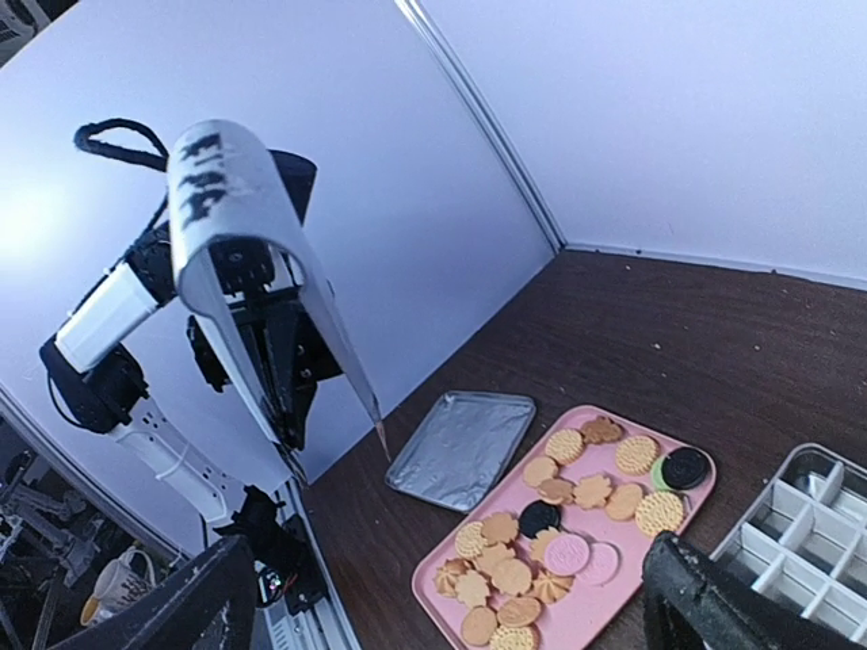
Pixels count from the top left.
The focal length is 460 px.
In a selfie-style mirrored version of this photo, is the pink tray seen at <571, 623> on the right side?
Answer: no
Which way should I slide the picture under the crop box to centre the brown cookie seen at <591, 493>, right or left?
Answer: left
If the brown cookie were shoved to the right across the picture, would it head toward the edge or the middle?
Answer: the edge
